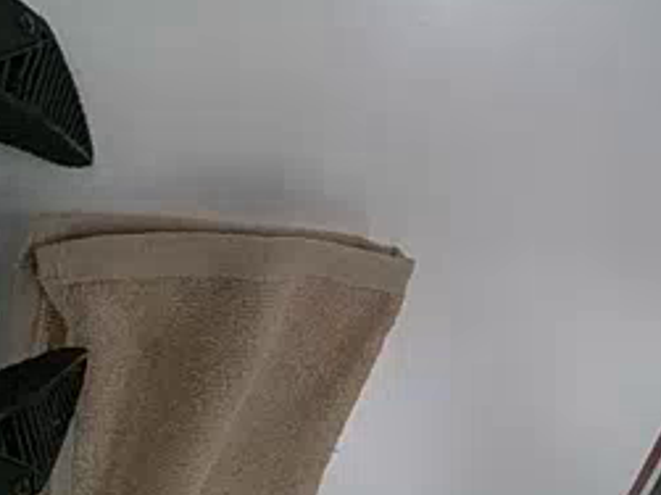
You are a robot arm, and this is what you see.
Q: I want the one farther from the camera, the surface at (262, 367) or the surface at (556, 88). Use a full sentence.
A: Between the surface at (262, 367) and the surface at (556, 88), the one lying at greater depth is the surface at (556, 88).
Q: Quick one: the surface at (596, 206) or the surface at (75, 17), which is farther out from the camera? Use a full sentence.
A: Of the pair the surface at (75, 17) and the surface at (596, 206), the one farther out is the surface at (596, 206).
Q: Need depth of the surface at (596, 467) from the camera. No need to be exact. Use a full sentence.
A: From where the picture was taken, the surface at (596, 467) is about 513 millimeters away.
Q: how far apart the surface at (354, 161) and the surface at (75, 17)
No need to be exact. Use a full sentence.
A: The estimated distance from the surface at (75, 17) to the surface at (354, 161) is 131 millimeters.
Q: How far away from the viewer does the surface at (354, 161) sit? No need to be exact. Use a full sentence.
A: From the viewpoint of this photo, the surface at (354, 161) is 268 millimeters away.
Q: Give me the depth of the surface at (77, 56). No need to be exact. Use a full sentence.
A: The camera sees the surface at (77, 56) at a depth of 196 millimeters.
